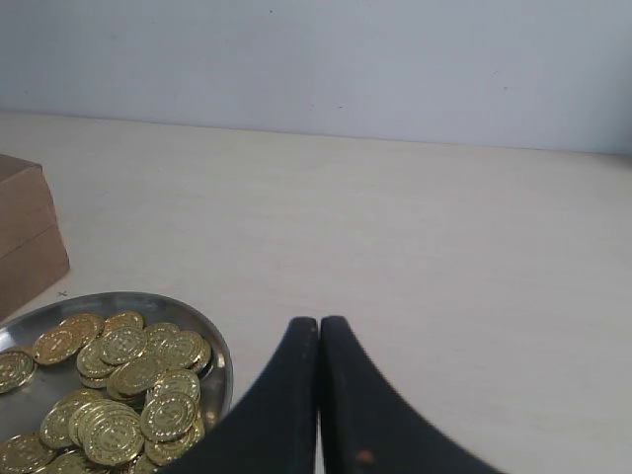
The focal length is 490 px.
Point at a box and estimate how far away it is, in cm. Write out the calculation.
Position in the image: (34, 257)
Endpoints: (34, 163), (34, 296)
Size in the image = 296 - 163 = 133 px
Real size ~ 11.4 cm
Distance = focal length * real size / size in the image = 490 * 11.4 / 133 = 42.0 cm
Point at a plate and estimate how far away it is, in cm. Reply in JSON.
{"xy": [25, 405], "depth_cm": 32.3}
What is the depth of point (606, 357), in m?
0.36
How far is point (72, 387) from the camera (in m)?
0.34
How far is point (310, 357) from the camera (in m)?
0.09
